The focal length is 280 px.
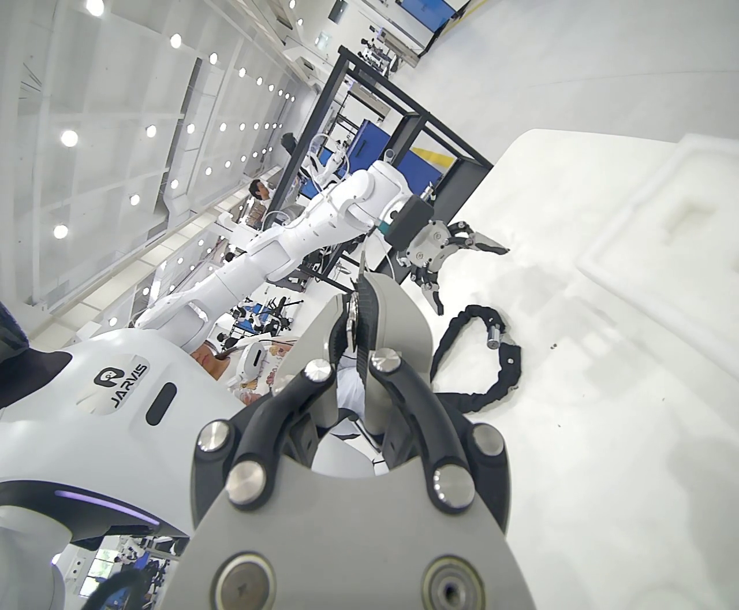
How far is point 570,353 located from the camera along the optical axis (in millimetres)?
352

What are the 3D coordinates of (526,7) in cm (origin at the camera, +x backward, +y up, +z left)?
(-235.0, 278.6, -162.7)

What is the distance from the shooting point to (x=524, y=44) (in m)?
2.099

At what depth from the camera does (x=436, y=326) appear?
0.627 meters

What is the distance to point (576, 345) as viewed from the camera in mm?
350

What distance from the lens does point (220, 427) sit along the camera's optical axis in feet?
0.243

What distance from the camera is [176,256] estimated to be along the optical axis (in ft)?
16.840

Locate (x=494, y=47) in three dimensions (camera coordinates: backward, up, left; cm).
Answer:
(-266.4, 258.7, -141.6)

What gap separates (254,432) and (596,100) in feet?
6.400

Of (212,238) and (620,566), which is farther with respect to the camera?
(212,238)

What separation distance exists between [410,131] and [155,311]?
3.255 feet

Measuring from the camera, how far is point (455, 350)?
543mm

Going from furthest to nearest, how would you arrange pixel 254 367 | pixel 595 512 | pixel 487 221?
pixel 254 367 → pixel 487 221 → pixel 595 512

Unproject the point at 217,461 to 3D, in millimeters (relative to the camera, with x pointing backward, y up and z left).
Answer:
(-66, -41, 35)

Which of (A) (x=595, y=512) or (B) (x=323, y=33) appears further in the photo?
(B) (x=323, y=33)

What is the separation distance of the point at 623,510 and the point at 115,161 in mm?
5161

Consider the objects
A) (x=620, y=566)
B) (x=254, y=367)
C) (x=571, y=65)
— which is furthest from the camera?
(x=571, y=65)

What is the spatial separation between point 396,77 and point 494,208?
591.7 centimetres

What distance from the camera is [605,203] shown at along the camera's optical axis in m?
0.390

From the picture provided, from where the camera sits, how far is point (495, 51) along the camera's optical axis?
2592 millimetres

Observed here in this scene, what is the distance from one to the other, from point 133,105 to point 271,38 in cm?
297.3

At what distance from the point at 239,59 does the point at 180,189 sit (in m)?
2.521
